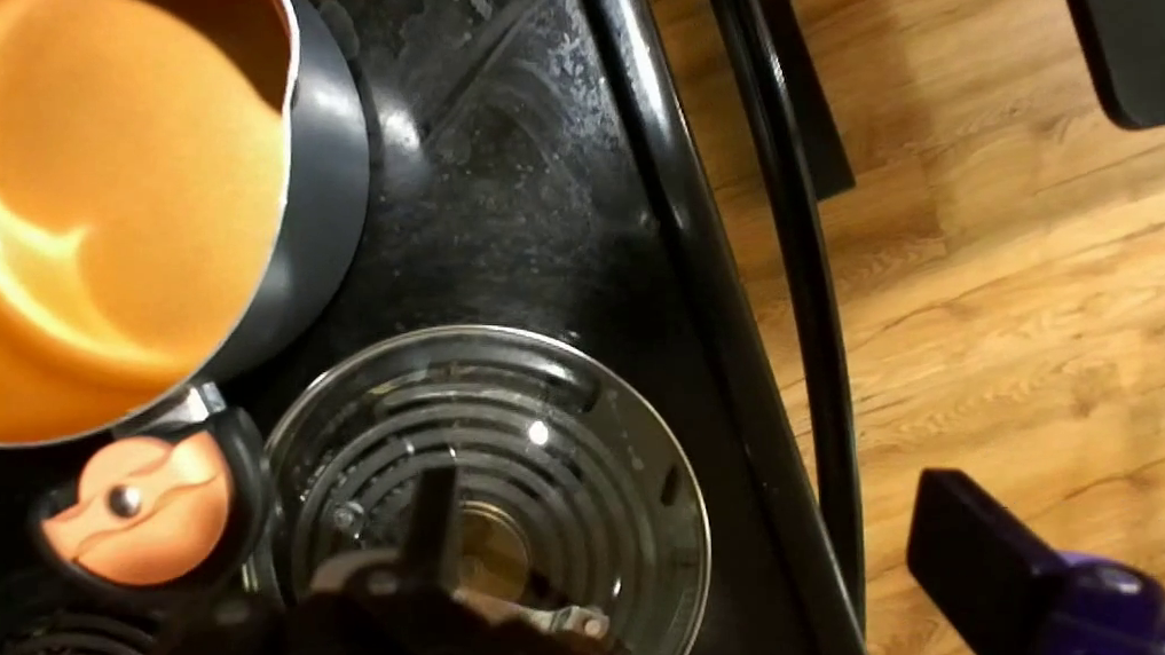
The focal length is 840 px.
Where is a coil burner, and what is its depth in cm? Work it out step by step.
Position in the image: (480, 399)
Edge pixels: (273, 434), (708, 541)
Span in pixels = sqrt((708 - 273)^2 + (541 - 434)^2) = 448 px
Actual span: about 22.6 cm
Depth = focal length * actual span / span in pixels = 840 * 22.6 / 448 = 42.4 cm
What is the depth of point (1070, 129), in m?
1.257
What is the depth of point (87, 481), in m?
0.286
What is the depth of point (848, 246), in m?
1.276
